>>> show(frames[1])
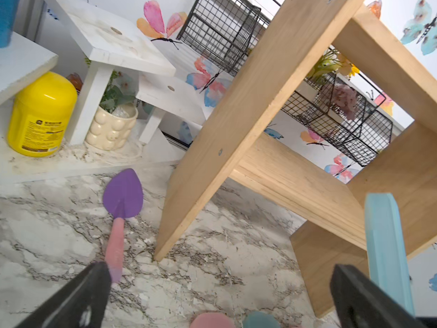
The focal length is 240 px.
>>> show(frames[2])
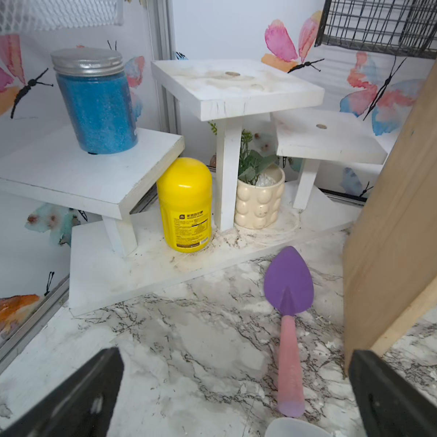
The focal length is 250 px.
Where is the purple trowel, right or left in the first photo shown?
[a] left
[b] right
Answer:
a
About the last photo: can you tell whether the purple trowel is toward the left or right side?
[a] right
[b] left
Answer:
a
